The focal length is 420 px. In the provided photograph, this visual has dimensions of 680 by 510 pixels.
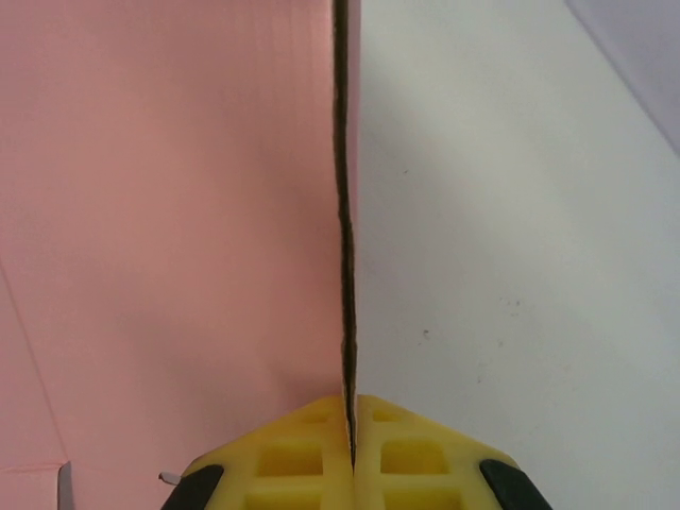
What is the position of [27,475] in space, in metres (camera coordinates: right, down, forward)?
(-0.104, 0.073, 0.136)

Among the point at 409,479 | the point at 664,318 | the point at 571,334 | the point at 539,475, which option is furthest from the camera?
the point at 664,318

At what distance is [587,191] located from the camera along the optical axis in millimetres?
315

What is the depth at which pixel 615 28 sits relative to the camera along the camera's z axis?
36.8cm

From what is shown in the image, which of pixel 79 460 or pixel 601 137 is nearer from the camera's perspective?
pixel 79 460

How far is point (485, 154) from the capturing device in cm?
27.9

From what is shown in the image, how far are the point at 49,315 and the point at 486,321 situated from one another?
0.709ft

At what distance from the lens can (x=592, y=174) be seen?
0.32 metres

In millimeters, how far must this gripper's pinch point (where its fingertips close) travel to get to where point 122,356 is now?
90

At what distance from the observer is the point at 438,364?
22.9 cm

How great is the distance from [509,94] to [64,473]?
33.3cm

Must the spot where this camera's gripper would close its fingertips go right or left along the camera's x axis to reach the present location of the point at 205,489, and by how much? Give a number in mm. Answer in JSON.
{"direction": "left", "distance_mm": 20}

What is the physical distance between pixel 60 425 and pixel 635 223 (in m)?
0.39

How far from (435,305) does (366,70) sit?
0.15 m

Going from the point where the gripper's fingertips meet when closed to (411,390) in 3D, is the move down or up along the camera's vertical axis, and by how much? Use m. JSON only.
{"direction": "down", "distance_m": 0.036}

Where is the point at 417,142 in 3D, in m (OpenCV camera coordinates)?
(0.046, -0.069, 0.257)

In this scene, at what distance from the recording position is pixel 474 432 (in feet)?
0.75

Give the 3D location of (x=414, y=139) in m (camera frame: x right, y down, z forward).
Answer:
(0.045, -0.071, 0.257)

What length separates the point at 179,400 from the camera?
146 mm

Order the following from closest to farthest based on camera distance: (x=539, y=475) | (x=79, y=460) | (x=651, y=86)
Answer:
(x=79, y=460), (x=539, y=475), (x=651, y=86)

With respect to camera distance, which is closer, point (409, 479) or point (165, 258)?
point (409, 479)

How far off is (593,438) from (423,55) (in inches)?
10.76

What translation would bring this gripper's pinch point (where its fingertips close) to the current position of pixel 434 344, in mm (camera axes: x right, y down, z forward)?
(50, 14, 137)

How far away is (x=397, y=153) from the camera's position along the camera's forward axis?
0.25 m

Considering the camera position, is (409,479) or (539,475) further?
(539,475)

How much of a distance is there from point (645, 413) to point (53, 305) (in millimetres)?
358

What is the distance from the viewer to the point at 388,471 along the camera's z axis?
72 mm
